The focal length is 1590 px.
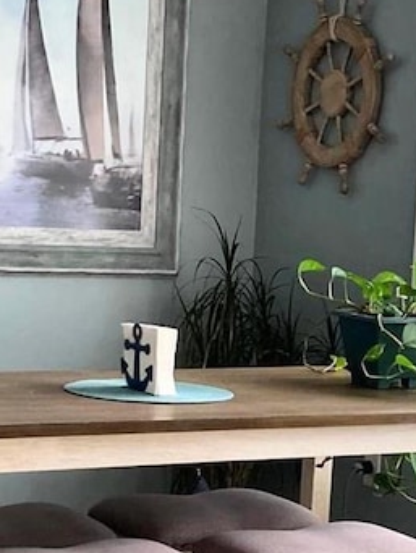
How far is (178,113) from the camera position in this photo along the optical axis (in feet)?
15.8

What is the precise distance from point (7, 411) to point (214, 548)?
0.57 meters

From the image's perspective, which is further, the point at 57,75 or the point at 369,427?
the point at 57,75

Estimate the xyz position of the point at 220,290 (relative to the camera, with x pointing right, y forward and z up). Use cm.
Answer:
(4, 485, -4)

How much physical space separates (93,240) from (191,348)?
18.5 inches

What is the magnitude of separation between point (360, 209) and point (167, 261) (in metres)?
0.65

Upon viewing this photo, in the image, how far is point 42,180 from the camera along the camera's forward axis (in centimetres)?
460

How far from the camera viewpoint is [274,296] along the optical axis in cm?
486

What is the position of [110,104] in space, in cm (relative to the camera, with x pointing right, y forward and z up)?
(-28, 470, 50)

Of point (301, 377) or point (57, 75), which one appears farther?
point (57, 75)

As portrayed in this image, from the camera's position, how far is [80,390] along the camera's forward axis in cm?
331

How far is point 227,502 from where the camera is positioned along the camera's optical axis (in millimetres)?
3653

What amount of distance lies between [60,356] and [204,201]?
66 centimetres

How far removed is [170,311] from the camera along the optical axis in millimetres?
4873

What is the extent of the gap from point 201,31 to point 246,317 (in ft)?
2.87

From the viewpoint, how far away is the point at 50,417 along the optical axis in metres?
2.95

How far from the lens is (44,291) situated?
4649mm

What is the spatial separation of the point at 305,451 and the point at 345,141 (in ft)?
5.04

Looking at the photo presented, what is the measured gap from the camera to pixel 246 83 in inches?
194

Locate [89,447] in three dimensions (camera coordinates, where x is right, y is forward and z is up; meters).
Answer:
(-0.22, 2.99, -0.32)
